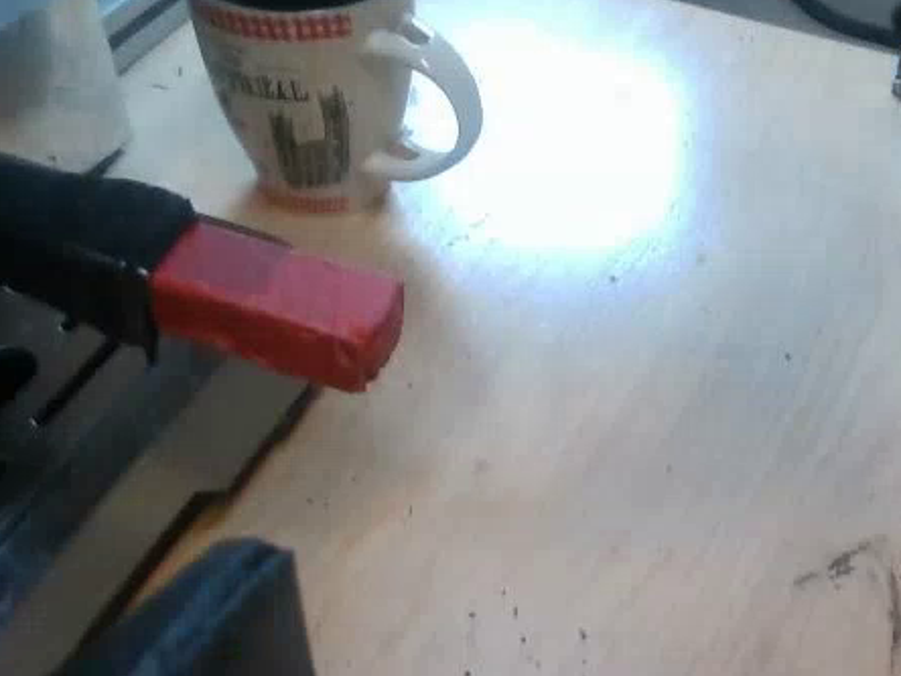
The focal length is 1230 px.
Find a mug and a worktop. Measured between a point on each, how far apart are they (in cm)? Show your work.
Mug: pixel (315, 49), depth ≈ 42.6 cm
Worktop: pixel (761, 425), depth ≈ 43.0 cm
Gap across the image ≈ 20.2 cm
Depth gap = 43.0 - 42.6 = 0.4 cm
Total distance = √(gap across the image² + depth gap²) = √(20.2² + 0.4²) = 20.2 cm
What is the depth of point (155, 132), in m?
0.53
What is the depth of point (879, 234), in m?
0.51
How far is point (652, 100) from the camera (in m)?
0.57
